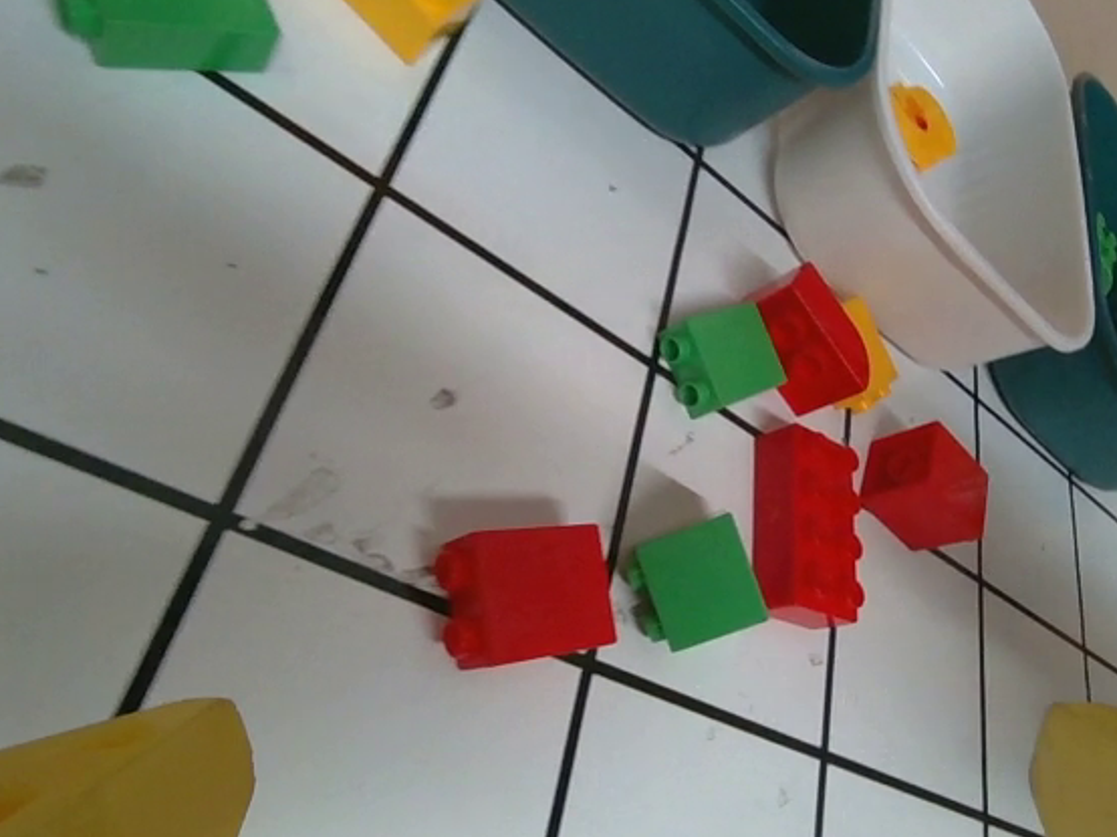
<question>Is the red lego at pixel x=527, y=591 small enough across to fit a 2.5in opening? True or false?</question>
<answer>true</answer>
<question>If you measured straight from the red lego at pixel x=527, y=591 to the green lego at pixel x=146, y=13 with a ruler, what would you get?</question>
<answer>6.1in</answer>
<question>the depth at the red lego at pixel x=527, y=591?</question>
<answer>7.6in</answer>
